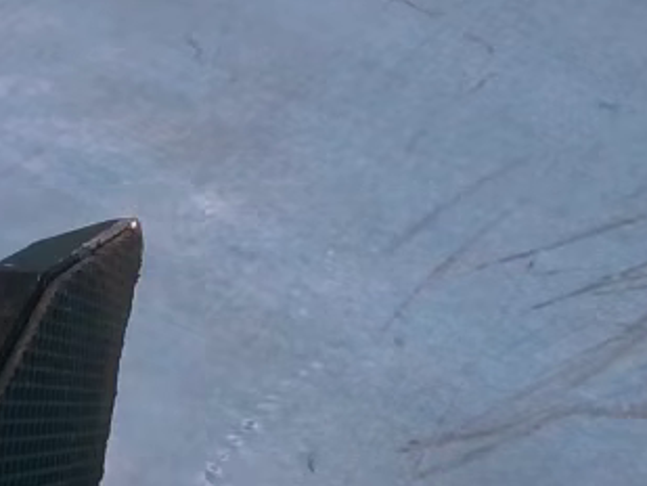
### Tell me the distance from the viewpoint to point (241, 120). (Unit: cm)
19.5cm

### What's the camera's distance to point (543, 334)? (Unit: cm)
15.7cm

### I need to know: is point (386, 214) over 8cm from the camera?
yes

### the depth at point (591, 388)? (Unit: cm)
15.0cm

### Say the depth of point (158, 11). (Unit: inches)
8.8in

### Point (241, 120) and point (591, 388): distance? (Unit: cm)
9.8cm

